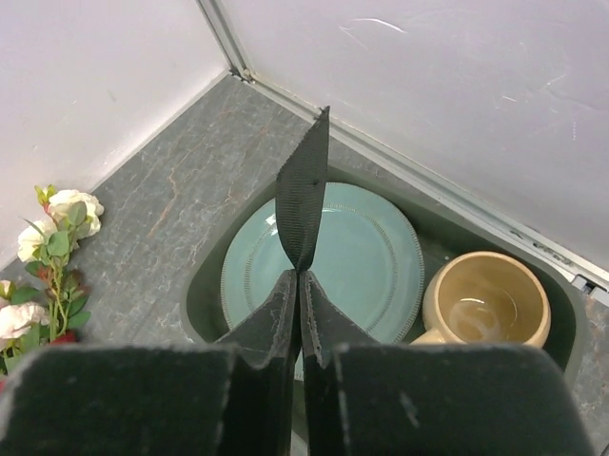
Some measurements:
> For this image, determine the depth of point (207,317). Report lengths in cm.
41.7
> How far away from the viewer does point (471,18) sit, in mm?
299
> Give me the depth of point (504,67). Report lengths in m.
0.309
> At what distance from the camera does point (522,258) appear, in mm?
321
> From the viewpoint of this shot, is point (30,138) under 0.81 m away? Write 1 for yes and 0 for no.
1
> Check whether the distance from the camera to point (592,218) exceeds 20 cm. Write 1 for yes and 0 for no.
1
